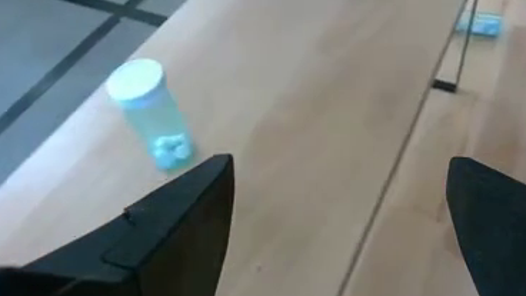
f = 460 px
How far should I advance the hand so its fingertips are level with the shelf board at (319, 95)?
About 16.5 centimeters, forward only.
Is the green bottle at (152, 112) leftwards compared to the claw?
Yes.
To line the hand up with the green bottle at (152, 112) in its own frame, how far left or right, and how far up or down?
Move the gripper 8.4 centimeters to the left and 2.6 centimeters down.
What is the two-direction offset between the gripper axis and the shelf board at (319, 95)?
To line the gripper up with the shelf board at (319, 95) in its own frame, it should move 0.4 centimeters to the left and 3.7 centimeters down.
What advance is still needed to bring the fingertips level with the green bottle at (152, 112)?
Close to 10.8 centimeters.
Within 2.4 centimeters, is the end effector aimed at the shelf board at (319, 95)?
No.
